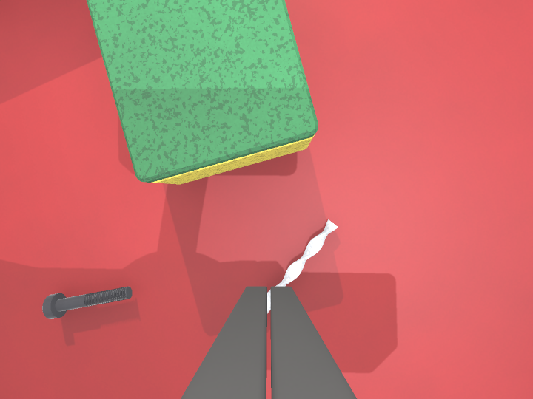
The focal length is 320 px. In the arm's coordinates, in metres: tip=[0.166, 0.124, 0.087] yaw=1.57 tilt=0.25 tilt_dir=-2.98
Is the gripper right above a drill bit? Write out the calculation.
Drill bit: at (308, 253)
Going straight down, the gripper lands at: (271, 275)
Error right in the image ≈ 0.014 m
Error up in the image ≈ 0.009 m
Image right, in the arm's axes = (cos(yaw), sin(yaw)) = (cos(1.57), sin(1.57)) = (0.001, 1.000)
Image up, in the arm's axes = (-sin(yaw), cos(yaw)) = (-1.000, 0.001)
Move = error right × image right + error up × image up = 0.014 × (0.001, 1.000) + 0.009 × (-1.000, 0.001) = (-0.009, 0.014) m
New position = tip + move = (0.166, 0.124) + (-0.009, 0.014) = (0.157, 0.138) m
Distance to move = √((-0.009)² + 0.014²) = 0.017 m
Lined up (within 0.02 m)? 0.017 < 0.02, so yes
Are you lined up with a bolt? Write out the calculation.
Bolt: at (63, 303)
Going straight down, the gripper lands at: (271, 275)
Error right in the image ≈ -0.081 m
Error up in the image ≈ -0.011 m
Image right, in the arm's axes = (cos(yaw), sin(yaw)) = (cos(1.57), sin(1.57)) = (0.001, 1.000)
Image up, in the arm's axes = (-sin(yaw), cos(yaw)) = (-1.000, 0.001)
Move = error right × image right + error up × image up = -0.081 × (0.001, 1.000) + (-0.011) × (-1.000, 0.001) = (0.011, -0.081) m
New position = tip + move = (0.166, 0.124) + (0.011, -0.081) = (0.177, 0.043) m
Distance to move = √(0.011² + (-0.081)²) = 0.082 m
Lined up (within 0.02 m)? 0.082 ≥ 0.02, so no
